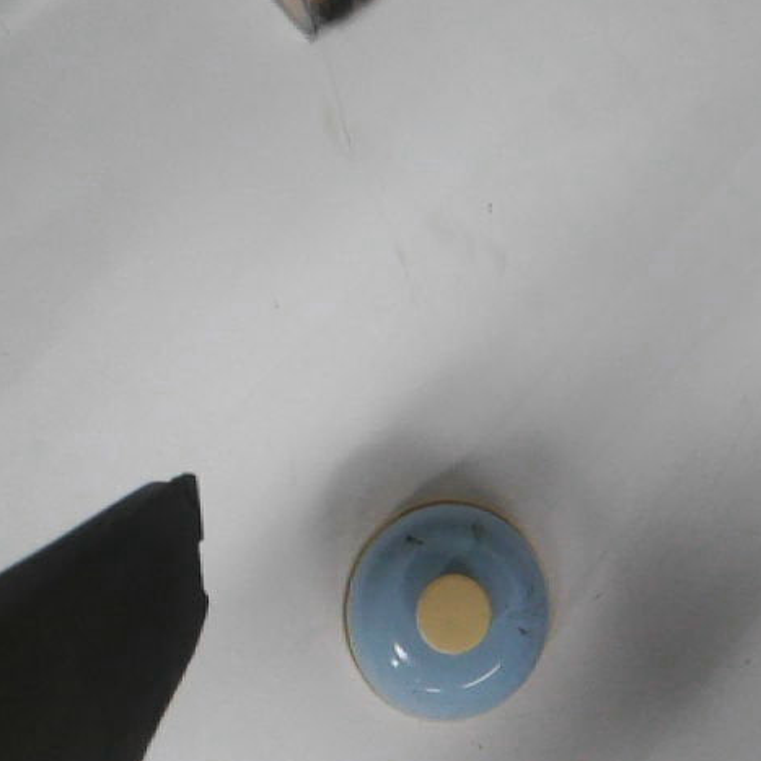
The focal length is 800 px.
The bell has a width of 0.058 metres.
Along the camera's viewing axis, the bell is 0.216 metres out.
